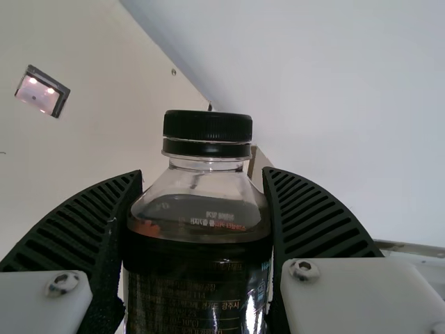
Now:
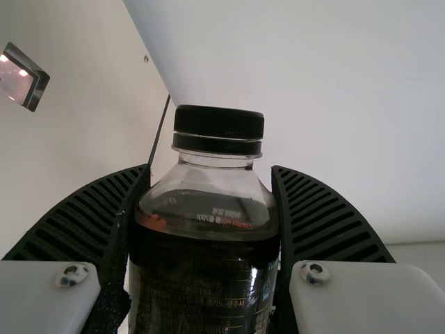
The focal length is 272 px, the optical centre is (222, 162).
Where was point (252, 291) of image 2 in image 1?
moved
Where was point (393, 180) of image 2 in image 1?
out of view
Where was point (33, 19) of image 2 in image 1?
[55, 49]
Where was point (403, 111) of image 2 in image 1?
out of view
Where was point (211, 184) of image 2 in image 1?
moved
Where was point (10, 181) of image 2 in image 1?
[46, 176]
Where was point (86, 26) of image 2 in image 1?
[106, 50]
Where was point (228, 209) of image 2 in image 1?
moved
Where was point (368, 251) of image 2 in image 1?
on the gripper
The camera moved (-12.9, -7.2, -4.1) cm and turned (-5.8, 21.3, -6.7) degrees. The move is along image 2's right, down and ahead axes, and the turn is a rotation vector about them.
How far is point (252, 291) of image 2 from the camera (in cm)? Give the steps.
Match in image 1: it moved, so can't triangulate
Depth ≈ 9.2 cm
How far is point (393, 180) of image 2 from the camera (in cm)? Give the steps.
Match in image 1: out of view, so can't triangulate
Depth ≈ 82.0 cm
